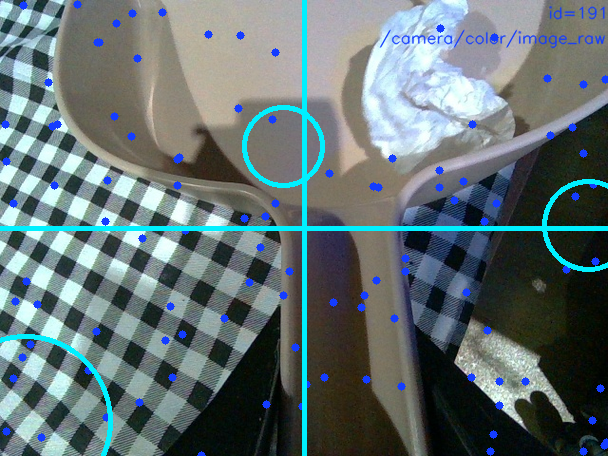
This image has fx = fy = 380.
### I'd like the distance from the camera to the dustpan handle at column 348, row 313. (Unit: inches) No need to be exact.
3 inches.

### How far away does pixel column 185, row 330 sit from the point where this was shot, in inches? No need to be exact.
7 inches.

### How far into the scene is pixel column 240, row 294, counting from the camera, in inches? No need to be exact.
7 inches.

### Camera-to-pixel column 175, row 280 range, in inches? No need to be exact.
7 inches.

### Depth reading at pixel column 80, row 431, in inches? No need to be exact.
7 inches.

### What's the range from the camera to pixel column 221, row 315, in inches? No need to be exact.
7 inches.

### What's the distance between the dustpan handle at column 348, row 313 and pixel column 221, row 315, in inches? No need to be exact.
4 inches.

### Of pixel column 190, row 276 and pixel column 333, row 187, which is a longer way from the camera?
Pixel column 190, row 276.

